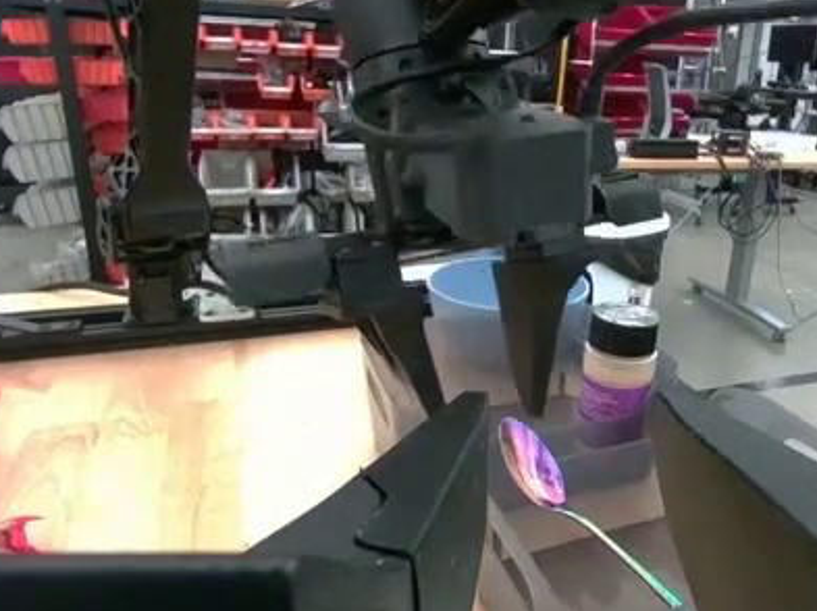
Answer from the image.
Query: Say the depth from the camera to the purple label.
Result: The purple label sits about 43.1 cm away.
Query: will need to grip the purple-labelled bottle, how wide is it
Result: Best guess: 4.4 cm.
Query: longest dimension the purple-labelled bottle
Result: It measures roughly 9.3 cm.
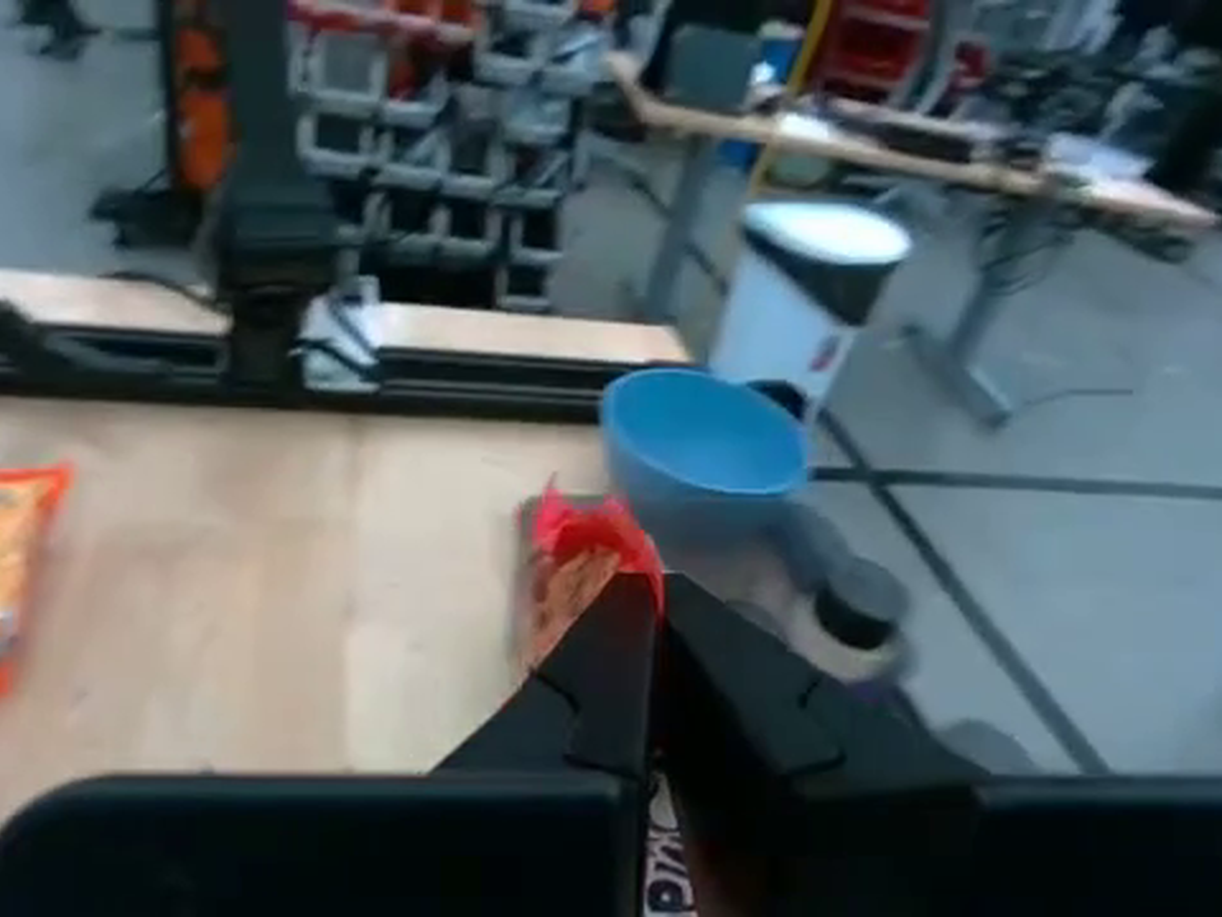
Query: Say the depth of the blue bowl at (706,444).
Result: The blue bowl at (706,444) sits about 62.4 cm away.
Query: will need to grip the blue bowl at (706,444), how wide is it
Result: Best guess: 14.4 cm.
